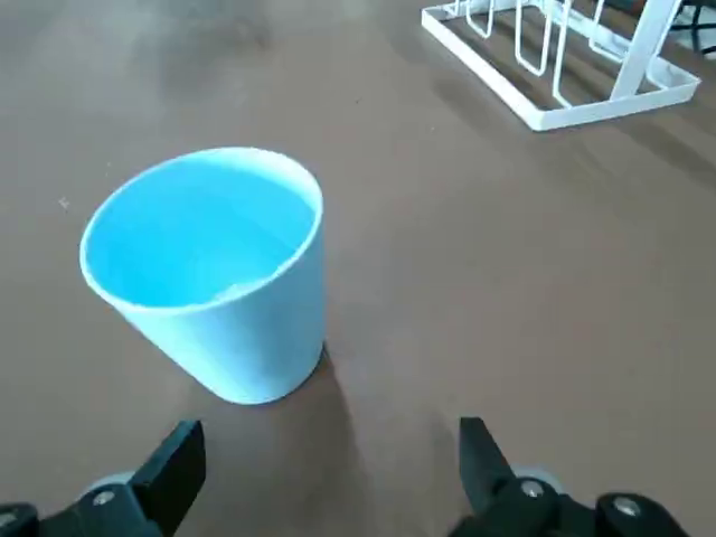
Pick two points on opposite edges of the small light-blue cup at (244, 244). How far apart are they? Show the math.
True size ≈ 7.4 cm
Endpoints: (157, 345), (308, 173)
Size in pixels = √((308 - 157)² + (345 - 173)²) = 229 px
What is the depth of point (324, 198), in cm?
27.2
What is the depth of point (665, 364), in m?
0.185
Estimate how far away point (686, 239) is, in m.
0.232
